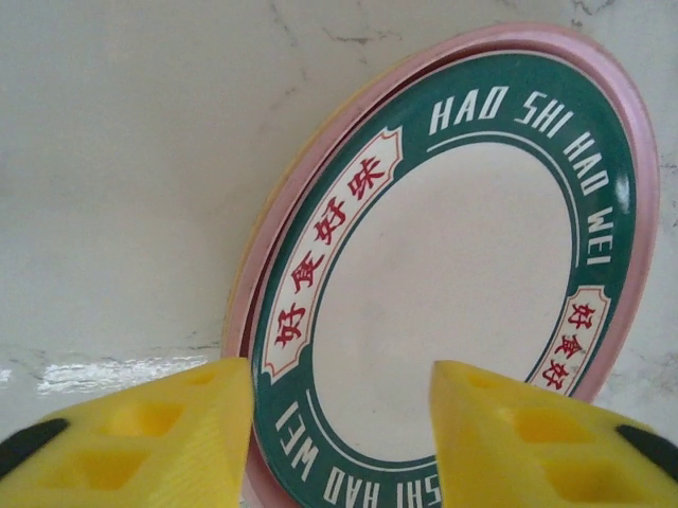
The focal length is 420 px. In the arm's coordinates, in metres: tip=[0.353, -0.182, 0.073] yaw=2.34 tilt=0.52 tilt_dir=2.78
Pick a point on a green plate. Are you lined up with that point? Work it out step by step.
Green plate: pixel (445, 275)
Spot straight below the gripper: (298, 330)
Error right in the picture ≈ 0.074 m
Error up in the picture ≈ -0.004 m
Picture right, in the arm's axes = (cos(yaw), sin(yaw)) = (cos(2.34), sin(2.34)) = (-0.696, 0.718)
Picture up, in the arm's axes = (-sin(yaw), cos(yaw)) = (-0.718, -0.696)
Move = error right * picture right + error up * picture up = 0.074 * (-0.696, 0.718) + (-0.004) * (-0.718, -0.696) = (-0.049, 0.056) m
New position = tip + move = (0.353, -0.182) + (-0.049, 0.056) = (0.304, -0.126) m
Length of the move = sqrt((-0.049)^2 + 0.056^2) = 0.074 m
Lined up (within 0.02 m)? 0.074 >= 0.02, so no
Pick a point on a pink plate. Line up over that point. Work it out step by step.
Pink plate: pixel (646, 212)
Spot straight below the gripper: (298, 330)
Error right in the picture ≈ 0.164 m
Error up in the picture ≈ 0.021 m
Picture right, in the arm's axes = (cos(yaw), sin(yaw)) = (cos(2.34), sin(2.34)) = (-0.696, 0.718)
Picture up, in the arm's axes = (-sin(yaw), cos(yaw)) = (-0.718, -0.696)
Move = error right * picture right + error up * picture up = 0.164 * (-0.696, 0.718) + 0.021 * (-0.718, -0.696) = (-0.129, 0.103) m
New position = tip + move = (0.353, -0.182) + (-0.129, 0.103) = (0.224, -0.079) m
Length of the move = sqrt((-0.129)^2 + 0.103^2) = 0.165 m
Lined up before moving (within 0.02 m)? 0.165 >= 0.02, so no
